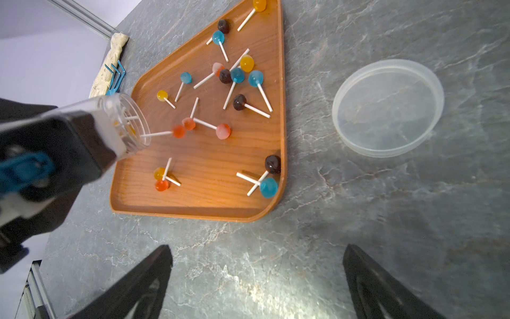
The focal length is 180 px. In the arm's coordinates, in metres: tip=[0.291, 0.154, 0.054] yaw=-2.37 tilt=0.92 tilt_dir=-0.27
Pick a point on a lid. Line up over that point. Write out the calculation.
Lid: at (388, 102)
Going straight down, the gripper lands at: (289, 246)
Error right in the image: about 0.072 m
Error up in the image: about 0.086 m
Image right, in the arm's axes = (cos(yaw), sin(yaw)) = (cos(-2.37), sin(-2.37)) = (-0.717, -0.697)
Image up, in the arm's axes = (-sin(yaw), cos(yaw)) = (0.697, -0.717)
Move = error right * image right + error up * image up = 0.072 * (-0.717, -0.697) + 0.086 * (0.697, -0.717) = (0.008, -0.112) m
Goal = tip + move = (0.291, 0.154) + (0.008, -0.112) = (0.299, 0.042) m
Distance to move = sqrt(0.008^2 + (-0.112)^2) = 0.112 m
Already lined up (within 0.02 m)? 0.112 >= 0.02, so no
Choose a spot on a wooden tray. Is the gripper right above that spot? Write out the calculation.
Wooden tray: at (208, 161)
Going straight down, the gripper lands at: (289, 246)
Error right in the image: about -0.089 m
Error up in the image: about 0.071 m
Image right, in the arm's axes = (cos(yaw), sin(yaw)) = (cos(-2.37), sin(-2.37)) = (-0.717, -0.697)
Image up, in the arm's axes = (-sin(yaw), cos(yaw)) = (0.697, -0.717)
Move = error right * image right + error up * image up = -0.089 * (-0.717, -0.697) + 0.071 * (0.697, -0.717) = (0.113, 0.011) m
Goal = tip + move = (0.291, 0.154) + (0.113, 0.011) = (0.404, 0.165) m
Distance to move = sqrt(0.113^2 + 0.011^2) = 0.114 m
Lined up (within 0.02 m)? 0.114 >= 0.02, so no
